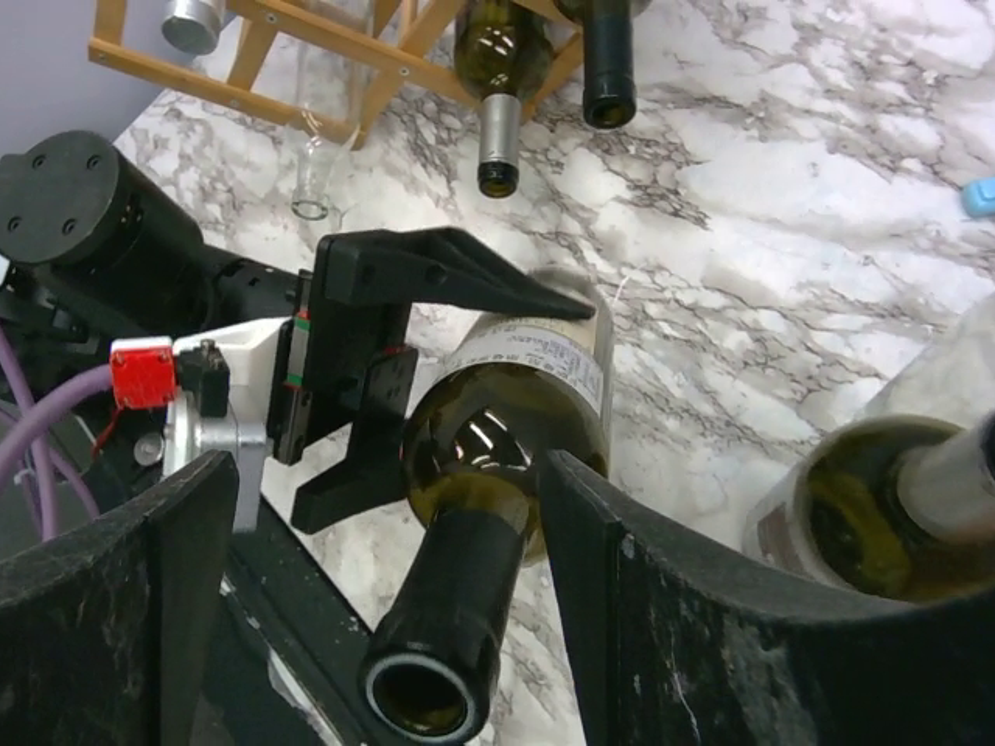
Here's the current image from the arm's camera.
I want a half-size crop that excludes the dark bottle at (907, 512). Which half do I discard, left or right?
(A) left (B) right
(B)
Suppose a robot must pull the dark bottle at (907, 512), not push it, so it lines up with the image centre. Which side of the dark bottle at (907, 512) should the gripper hold, right or left?
(A) right (B) left
(B)
